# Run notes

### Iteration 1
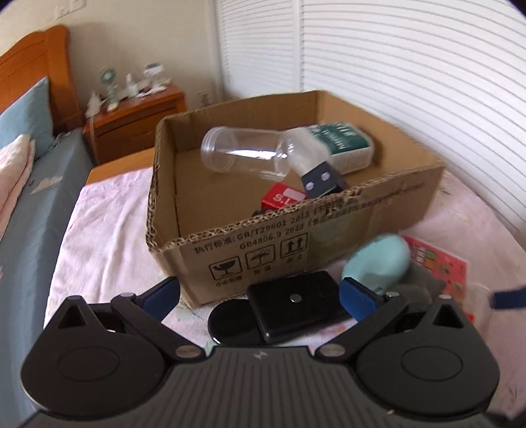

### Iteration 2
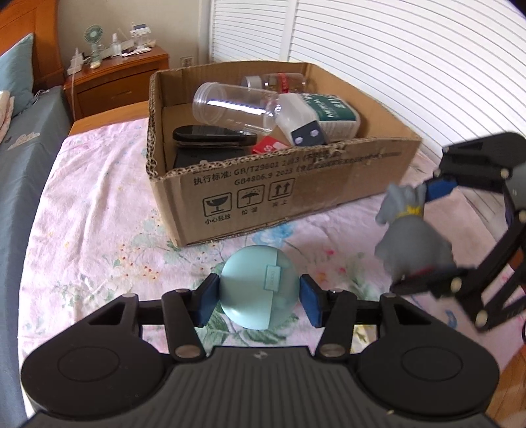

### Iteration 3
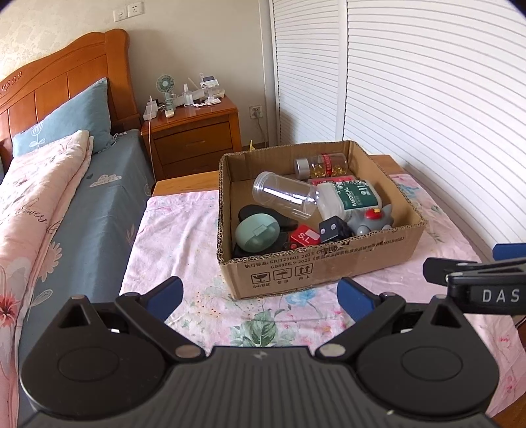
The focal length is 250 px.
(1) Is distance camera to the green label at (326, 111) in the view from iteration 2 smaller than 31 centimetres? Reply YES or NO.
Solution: YES.
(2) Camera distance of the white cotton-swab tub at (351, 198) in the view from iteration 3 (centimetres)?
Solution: 32.2
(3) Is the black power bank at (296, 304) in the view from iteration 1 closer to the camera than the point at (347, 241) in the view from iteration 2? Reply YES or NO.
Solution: YES.
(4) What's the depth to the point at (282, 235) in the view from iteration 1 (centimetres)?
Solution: 15.4
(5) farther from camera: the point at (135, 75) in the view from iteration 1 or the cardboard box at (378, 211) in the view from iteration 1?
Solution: point at (135, 75) in the view from iteration 1
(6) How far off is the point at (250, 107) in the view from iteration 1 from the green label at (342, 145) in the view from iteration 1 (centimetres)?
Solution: 16.5
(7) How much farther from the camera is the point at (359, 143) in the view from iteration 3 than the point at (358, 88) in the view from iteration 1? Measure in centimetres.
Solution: 23.2
